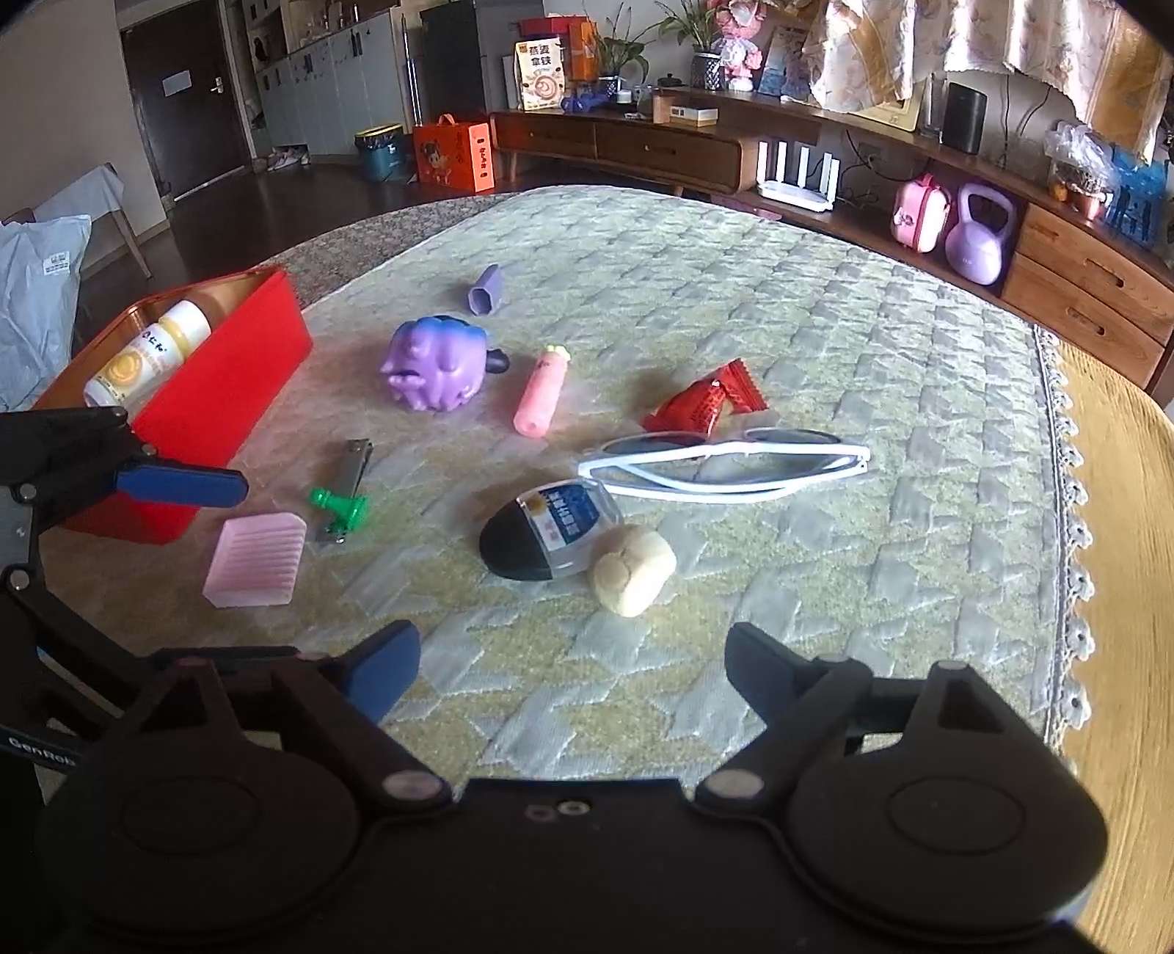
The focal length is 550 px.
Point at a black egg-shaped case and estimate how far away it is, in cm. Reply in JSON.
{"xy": [543, 529], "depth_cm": 20.0}
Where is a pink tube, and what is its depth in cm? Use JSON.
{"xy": [541, 392], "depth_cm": 25.8}
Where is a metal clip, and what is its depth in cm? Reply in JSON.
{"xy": [338, 505], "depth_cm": 21.7}
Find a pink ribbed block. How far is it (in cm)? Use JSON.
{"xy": [257, 561], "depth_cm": 21.1}
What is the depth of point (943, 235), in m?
1.12
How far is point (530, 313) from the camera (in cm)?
33.7
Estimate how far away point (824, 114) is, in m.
1.17
